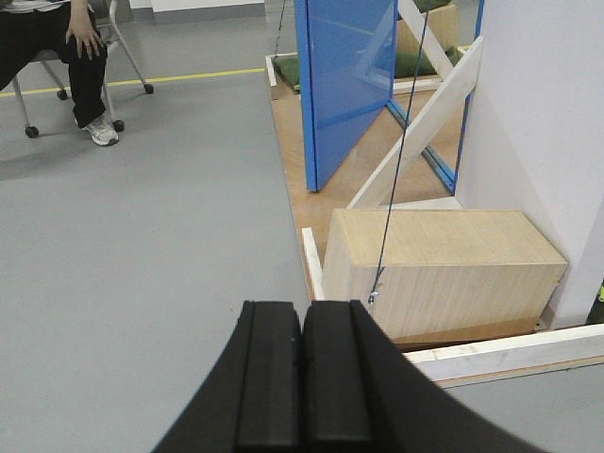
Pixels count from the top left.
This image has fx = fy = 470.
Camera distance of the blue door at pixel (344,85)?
1877 millimeters
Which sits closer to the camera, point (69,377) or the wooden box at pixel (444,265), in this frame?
The wooden box at pixel (444,265)
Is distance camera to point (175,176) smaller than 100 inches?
Yes
